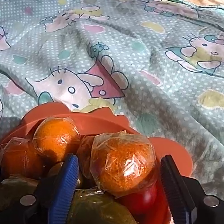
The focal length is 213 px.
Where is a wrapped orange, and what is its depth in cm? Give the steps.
Pixel: (124, 162)
Endpoints: (89, 168), (156, 159)
Size in the image = sqrt((156 - 89)^2 + (168 - 159)^2) = 68 px
Real size: about 3.8 cm
Distance = focal length * real size / size in the image = 213 * 3.8 / 68 = 11.9 cm
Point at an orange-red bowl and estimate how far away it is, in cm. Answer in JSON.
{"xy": [178, 152], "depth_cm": 15.2}
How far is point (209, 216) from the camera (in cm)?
6.8
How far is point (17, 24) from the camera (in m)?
0.343
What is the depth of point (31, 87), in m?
0.217
